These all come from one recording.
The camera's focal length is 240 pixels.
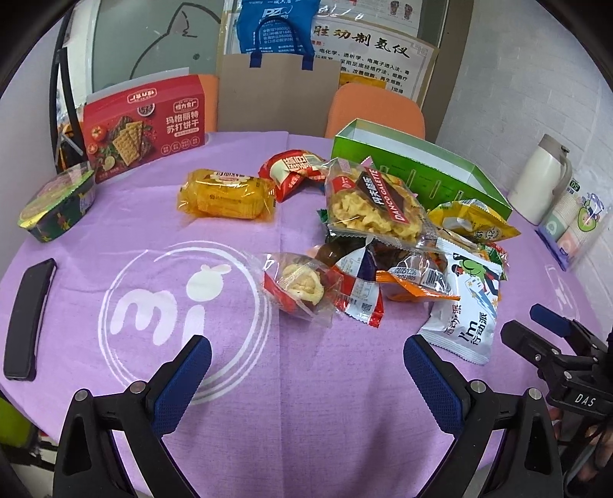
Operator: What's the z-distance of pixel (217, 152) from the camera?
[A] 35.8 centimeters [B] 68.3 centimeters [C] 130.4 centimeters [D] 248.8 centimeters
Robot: [A] 35.8 centimeters
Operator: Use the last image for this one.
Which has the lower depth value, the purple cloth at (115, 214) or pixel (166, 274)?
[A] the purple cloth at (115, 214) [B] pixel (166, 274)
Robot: [B] pixel (166, 274)
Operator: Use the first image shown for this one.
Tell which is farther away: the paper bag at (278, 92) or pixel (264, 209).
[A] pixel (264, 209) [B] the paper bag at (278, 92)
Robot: [B] the paper bag at (278, 92)
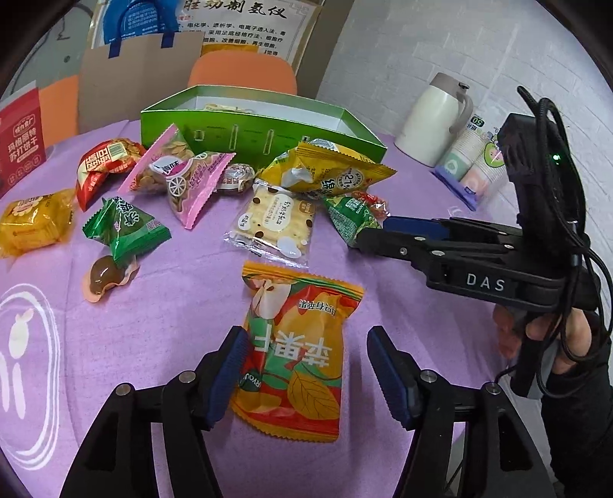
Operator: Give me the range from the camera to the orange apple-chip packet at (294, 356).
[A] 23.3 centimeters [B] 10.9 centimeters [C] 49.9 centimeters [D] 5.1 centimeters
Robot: [B] 10.9 centimeters
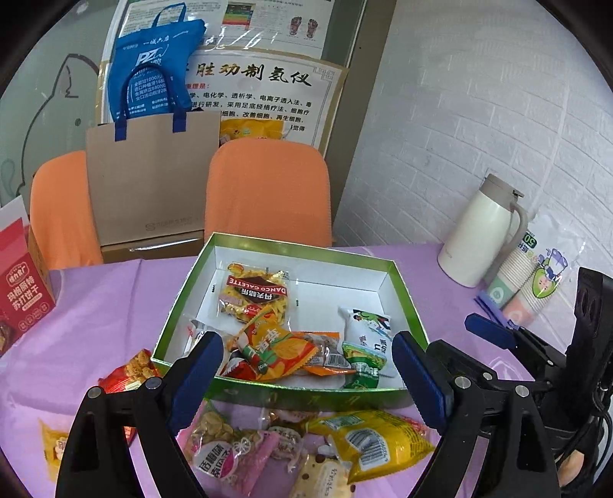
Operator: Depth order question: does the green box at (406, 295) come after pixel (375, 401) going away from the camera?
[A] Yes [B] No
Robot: [A] Yes
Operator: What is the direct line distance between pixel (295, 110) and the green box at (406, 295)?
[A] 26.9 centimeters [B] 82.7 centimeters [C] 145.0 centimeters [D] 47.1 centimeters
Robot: [B] 82.7 centimeters
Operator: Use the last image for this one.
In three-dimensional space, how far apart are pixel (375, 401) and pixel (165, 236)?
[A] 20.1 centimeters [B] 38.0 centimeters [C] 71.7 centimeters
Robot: [C] 71.7 centimeters
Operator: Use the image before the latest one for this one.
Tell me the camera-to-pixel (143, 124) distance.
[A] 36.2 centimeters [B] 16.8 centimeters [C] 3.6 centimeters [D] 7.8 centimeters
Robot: [B] 16.8 centimeters
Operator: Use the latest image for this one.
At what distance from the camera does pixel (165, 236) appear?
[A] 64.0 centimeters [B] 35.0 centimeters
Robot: [A] 64.0 centimeters
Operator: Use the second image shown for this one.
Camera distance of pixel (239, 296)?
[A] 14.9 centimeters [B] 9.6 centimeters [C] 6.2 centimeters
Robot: [A] 14.9 centimeters
